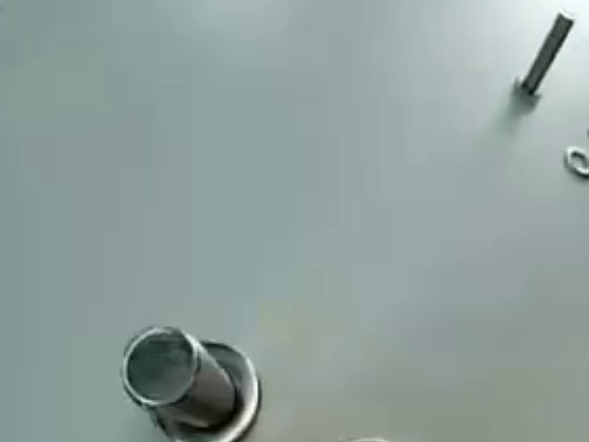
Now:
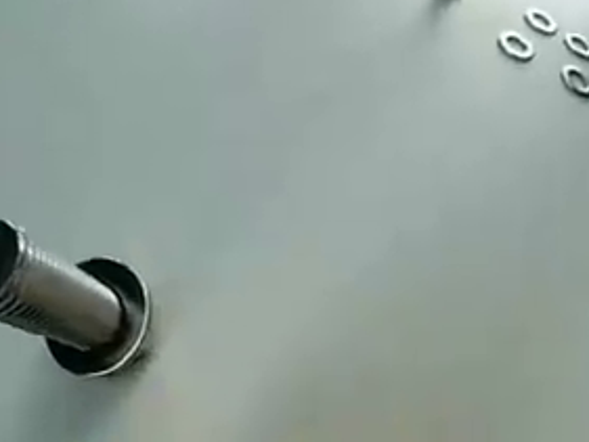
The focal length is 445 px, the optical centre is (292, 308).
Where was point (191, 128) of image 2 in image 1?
[294, 218]
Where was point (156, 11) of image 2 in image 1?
[254, 84]
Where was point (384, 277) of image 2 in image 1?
[460, 378]
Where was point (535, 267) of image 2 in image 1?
[580, 372]
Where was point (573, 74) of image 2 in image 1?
out of view
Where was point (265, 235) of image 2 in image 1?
[361, 332]
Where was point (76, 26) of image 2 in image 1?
[171, 83]
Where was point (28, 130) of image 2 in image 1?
[124, 189]
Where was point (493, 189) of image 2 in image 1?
[553, 301]
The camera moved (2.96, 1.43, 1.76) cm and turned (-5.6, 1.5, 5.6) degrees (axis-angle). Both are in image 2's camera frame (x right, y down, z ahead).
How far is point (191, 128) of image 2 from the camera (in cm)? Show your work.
In image 1: (294, 218)
Lens distortion: too large to triangulate
Depth by eye ≈ 15.2 cm
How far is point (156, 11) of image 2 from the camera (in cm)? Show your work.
In image 1: (254, 84)
Lens distortion: too large to triangulate
Depth by eye ≈ 17.0 cm
